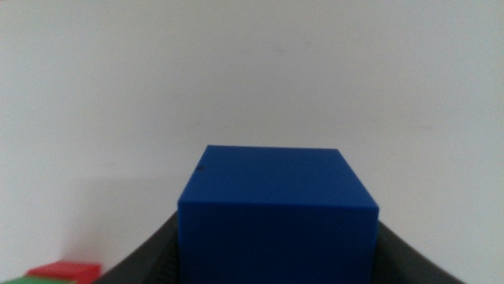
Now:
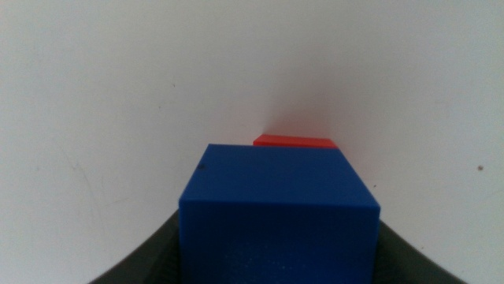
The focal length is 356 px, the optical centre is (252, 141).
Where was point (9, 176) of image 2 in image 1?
out of view
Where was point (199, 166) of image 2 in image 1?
on the gripper
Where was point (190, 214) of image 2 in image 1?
on the gripper
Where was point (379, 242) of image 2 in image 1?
on the gripper
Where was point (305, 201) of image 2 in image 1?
on the gripper
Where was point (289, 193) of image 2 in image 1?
on the gripper
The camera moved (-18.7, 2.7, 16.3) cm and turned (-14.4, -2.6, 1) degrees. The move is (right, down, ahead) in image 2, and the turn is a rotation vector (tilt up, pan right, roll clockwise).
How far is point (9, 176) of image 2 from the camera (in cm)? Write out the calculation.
In image 1: out of view, so can't triangulate
Estimated depth ~ 24.6 cm
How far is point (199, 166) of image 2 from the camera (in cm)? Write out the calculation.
In image 1: it moves with the camera, so can't triangulate
Estimated depth ~ 12.0 cm
